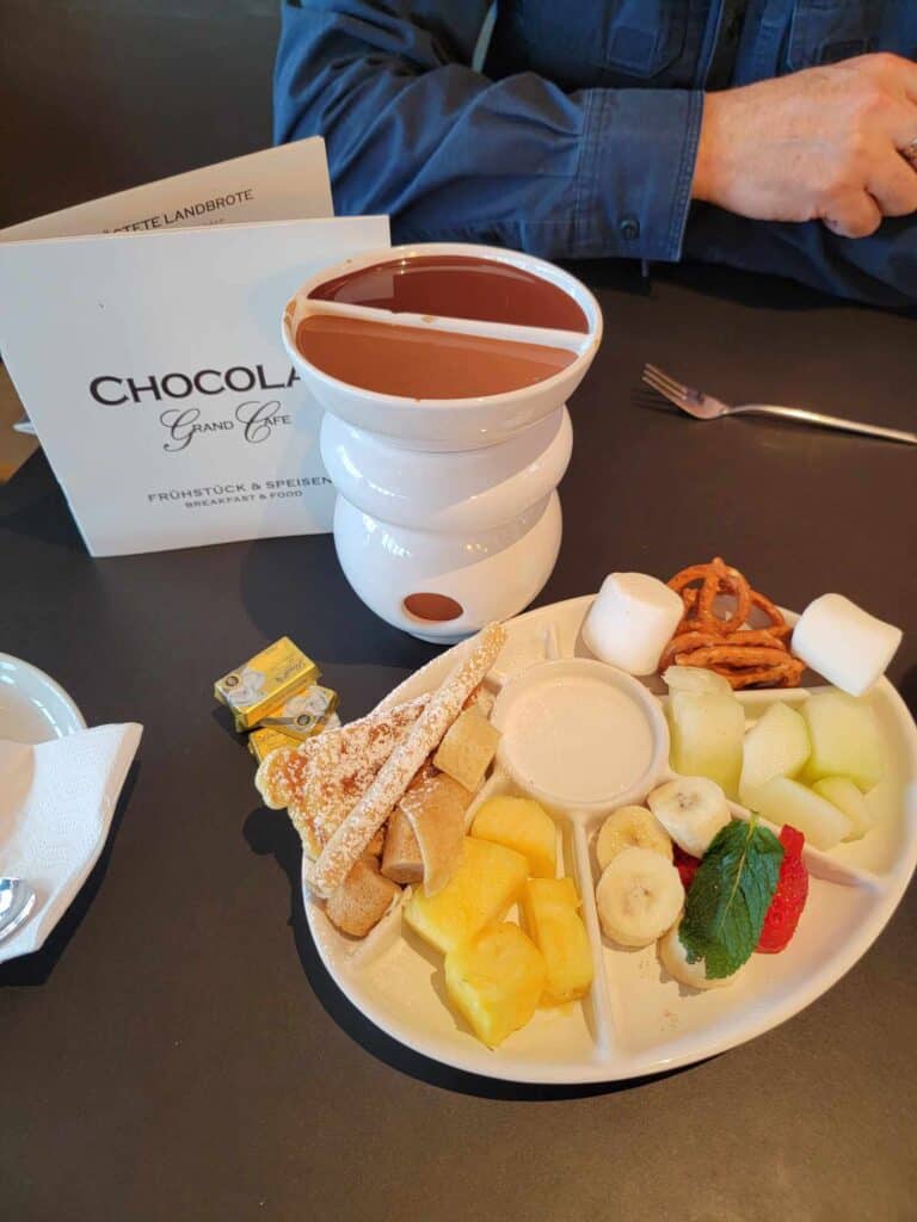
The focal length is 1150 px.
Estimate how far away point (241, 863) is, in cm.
38.1
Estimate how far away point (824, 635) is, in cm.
40.5
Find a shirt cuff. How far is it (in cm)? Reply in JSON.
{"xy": [635, 172], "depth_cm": 58.2}
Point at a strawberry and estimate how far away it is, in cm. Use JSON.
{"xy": [786, 895], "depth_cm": 34.8}
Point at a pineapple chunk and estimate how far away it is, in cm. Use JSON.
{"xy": [496, 981], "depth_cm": 32.9}
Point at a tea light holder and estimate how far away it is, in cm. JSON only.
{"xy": [448, 467], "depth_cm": 37.6}
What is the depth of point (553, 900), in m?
0.351
